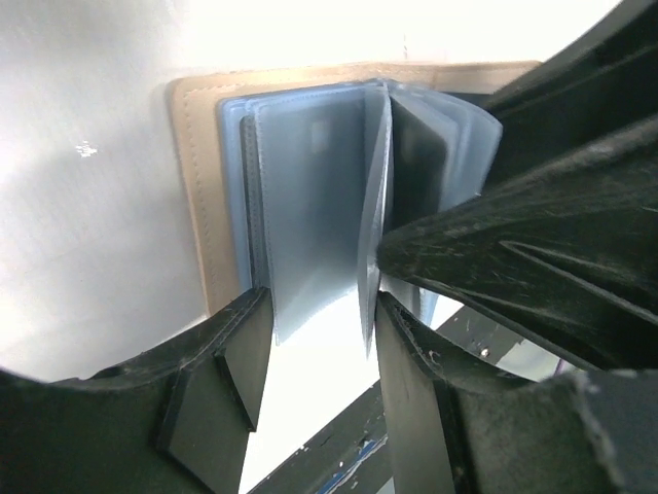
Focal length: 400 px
**Estimate the distance between the camera and the spot at pixel column 353, row 423. A rough figure will do.**
10 inches.

**How far from the camera would you say the dark card at column 418, row 175 is? A rough figure will do.**
5 inches or so.

**distance from the spot at pixel column 143, row 242 to the spot at pixel column 562, row 161? A rough figure will do.**
The distance is about 5 inches.

